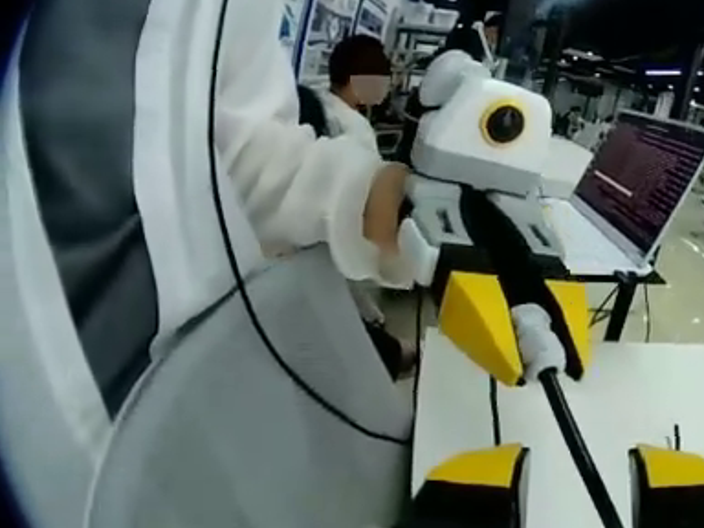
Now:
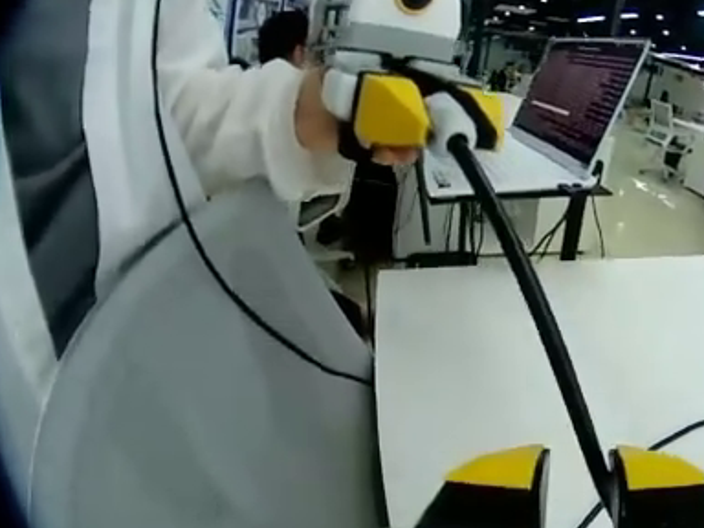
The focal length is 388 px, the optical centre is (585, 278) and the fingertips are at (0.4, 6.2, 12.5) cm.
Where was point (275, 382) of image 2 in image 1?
[320, 443]
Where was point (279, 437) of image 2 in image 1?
[319, 494]
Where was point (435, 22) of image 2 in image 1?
[520, 156]
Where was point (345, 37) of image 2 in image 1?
[426, 161]
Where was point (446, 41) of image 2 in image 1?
[529, 174]
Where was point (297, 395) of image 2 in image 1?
[339, 455]
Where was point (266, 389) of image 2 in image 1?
[310, 448]
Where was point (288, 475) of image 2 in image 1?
out of view
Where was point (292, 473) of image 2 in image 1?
[328, 527]
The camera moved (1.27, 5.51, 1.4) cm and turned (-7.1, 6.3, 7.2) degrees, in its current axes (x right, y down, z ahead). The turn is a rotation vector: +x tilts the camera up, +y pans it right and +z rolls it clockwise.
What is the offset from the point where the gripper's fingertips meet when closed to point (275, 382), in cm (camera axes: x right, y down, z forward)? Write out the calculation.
Same point in image 1: (320, 443)
Lens distortion: too large to triangulate
Depth by eye ≈ 21.9 cm
Right of the camera ≈ -23.8 cm
Down from the camera ≈ 8.0 cm
Offset = (right, down, depth) − fingertips = (-23.8, 8.0, 21.9) − (0.4, 6.2, 12.5) = (-24.2, 1.8, 9.4) cm
Between the fingers? no
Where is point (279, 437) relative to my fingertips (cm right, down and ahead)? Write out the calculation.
Same point in image 1: (319, 494)
Lens distortion: too large to triangulate
Depth by eye ≈ 19.9 cm
Right of the camera ≈ -22.4 cm
Down from the camera ≈ 11.7 cm
Offset = (right, down, depth) − fingertips = (-22.4, 11.7, 19.9) − (0.4, 6.2, 12.5) = (-22.8, 5.5, 7.4) cm
Between the fingers? no
